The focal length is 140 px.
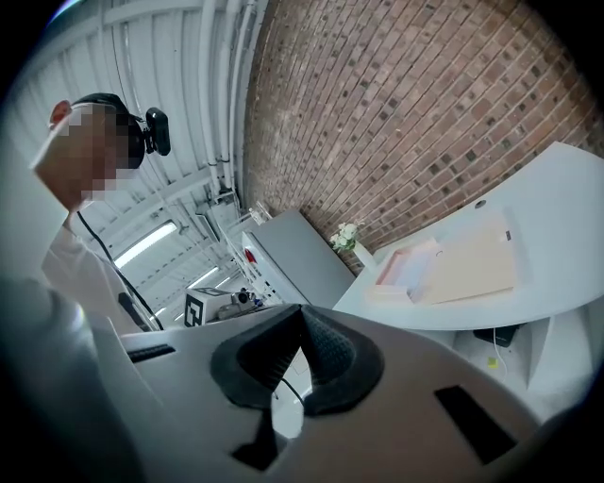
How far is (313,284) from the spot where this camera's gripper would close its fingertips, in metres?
1.060

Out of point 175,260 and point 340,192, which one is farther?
point 175,260

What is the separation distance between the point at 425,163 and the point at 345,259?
40.90 inches

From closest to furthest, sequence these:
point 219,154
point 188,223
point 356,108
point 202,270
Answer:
point 356,108 → point 219,154 → point 188,223 → point 202,270

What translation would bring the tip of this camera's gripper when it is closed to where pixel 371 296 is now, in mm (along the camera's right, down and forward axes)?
(289, 188, 424)

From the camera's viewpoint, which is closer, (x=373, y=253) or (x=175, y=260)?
(x=373, y=253)

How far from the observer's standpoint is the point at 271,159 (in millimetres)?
1325

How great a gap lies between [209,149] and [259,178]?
2.230ft

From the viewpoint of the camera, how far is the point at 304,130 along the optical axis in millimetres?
882

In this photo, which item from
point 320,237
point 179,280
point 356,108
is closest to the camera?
point 356,108

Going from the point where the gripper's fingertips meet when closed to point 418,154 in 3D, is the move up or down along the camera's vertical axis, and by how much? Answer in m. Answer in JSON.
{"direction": "up", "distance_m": 0.458}

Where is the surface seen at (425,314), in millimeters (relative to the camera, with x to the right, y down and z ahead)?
(341, 214, 298)

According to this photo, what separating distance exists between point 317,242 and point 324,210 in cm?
29.4

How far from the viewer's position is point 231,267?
417.0 cm

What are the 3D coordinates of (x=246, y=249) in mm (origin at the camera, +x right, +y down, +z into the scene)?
(-506, 103, 1243)

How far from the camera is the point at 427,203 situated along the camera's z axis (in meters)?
0.607

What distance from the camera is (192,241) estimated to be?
2956 millimetres

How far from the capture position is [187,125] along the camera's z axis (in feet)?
3.626

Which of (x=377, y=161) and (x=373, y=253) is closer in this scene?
(x=377, y=161)

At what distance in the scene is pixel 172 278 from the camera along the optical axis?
10.260 feet

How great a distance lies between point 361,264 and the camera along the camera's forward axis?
123.8cm

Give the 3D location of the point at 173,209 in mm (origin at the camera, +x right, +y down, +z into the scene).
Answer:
(-2098, -459, 1828)

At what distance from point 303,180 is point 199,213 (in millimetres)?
1989

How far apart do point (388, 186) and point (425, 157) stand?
0.840ft

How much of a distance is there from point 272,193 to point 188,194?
1515 mm

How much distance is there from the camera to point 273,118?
99.1cm

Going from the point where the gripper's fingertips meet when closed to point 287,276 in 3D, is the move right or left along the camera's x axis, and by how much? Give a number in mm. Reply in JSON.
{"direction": "left", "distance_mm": 110}
